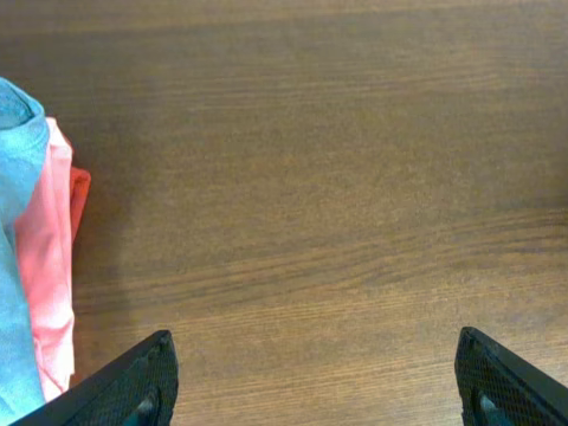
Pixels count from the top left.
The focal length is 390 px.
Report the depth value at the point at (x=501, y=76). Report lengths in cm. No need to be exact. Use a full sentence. The distance between the camera and the point at (x=501, y=76) comes out to 36 cm.
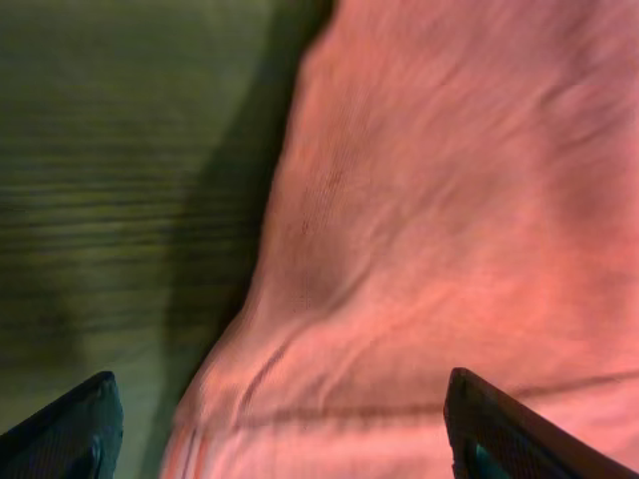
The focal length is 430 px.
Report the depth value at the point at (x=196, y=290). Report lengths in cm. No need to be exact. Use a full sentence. The distance between the camera and the point at (x=196, y=290) comes out to 11 cm.
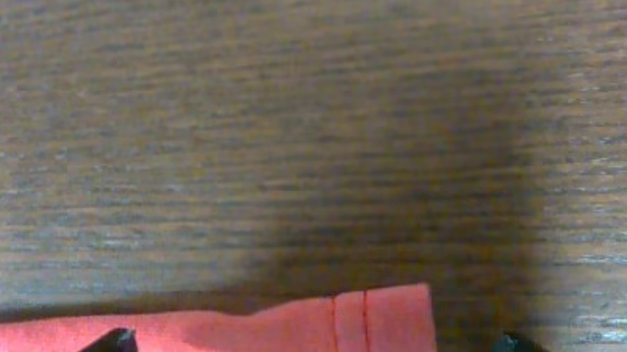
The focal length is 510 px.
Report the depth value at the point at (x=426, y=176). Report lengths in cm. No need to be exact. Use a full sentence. The distance between the camera and the point at (x=426, y=176) comes out to 10 cm.
